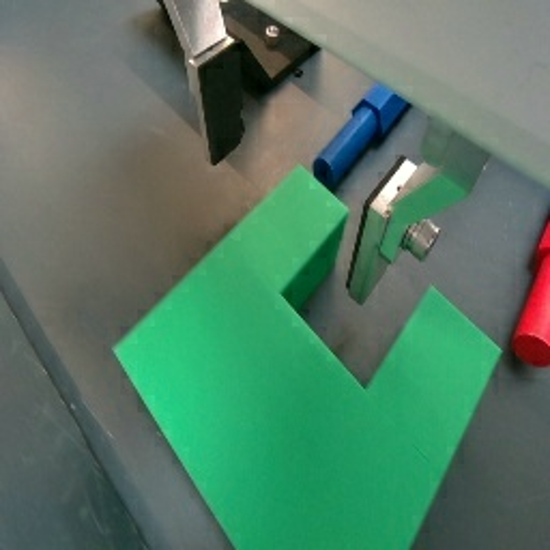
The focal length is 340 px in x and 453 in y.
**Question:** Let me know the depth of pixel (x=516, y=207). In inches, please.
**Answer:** 7.4 in

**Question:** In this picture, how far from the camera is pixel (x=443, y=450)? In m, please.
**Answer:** 0.106 m

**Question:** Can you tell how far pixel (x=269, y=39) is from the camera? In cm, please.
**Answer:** 23.3 cm

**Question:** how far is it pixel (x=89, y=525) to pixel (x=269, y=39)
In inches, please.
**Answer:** 9.1 in

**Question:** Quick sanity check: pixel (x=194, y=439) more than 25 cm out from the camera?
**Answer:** no

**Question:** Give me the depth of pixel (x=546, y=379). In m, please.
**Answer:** 0.148 m

